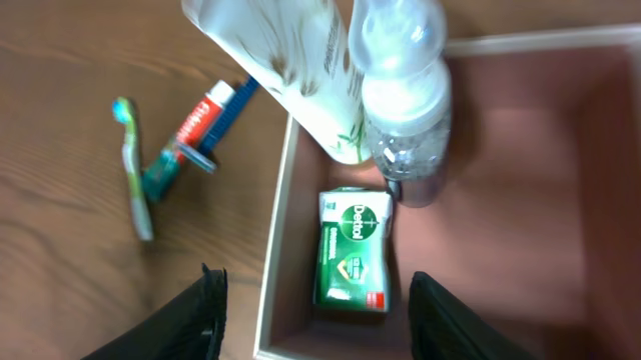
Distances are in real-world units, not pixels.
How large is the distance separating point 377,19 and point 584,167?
0.665ft

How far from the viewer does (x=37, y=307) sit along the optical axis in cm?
36.7

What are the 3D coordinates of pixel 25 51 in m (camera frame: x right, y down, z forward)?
(-0.468, -0.204, 0.516)

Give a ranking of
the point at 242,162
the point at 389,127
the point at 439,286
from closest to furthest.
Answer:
the point at 439,286
the point at 389,127
the point at 242,162

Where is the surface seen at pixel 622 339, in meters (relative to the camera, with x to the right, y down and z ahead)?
(0.164, 0.087, 0.174)

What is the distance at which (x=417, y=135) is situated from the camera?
0.167m

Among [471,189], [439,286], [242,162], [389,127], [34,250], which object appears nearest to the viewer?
[439,286]

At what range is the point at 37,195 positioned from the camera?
417 millimetres

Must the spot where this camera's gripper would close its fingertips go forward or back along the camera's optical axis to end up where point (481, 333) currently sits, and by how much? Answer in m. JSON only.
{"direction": "back", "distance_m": 0.034}

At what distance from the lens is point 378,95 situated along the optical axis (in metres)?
0.142

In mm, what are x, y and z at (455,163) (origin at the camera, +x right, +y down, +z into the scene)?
(111, -12, 261)

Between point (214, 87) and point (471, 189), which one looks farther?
point (214, 87)

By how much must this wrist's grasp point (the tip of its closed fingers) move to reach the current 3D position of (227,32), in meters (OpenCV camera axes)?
(-0.029, -0.082, 0.010)

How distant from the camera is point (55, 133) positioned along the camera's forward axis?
1.437 ft

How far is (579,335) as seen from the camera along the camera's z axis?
209 millimetres

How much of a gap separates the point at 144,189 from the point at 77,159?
0.137m

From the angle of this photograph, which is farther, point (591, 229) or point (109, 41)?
point (109, 41)

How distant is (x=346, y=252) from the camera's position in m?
0.240

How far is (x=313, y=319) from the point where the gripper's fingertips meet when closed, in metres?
0.186

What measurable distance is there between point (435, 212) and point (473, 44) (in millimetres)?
124

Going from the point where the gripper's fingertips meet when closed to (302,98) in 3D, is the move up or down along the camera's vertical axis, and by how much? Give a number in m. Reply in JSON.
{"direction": "up", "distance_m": 0.072}

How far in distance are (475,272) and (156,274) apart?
0.966ft

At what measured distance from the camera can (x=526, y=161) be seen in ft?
0.803

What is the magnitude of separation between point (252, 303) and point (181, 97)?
0.248 m

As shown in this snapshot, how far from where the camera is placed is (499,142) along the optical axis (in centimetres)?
25.5

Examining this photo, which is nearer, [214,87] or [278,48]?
[278,48]

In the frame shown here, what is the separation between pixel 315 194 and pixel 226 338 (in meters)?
0.154
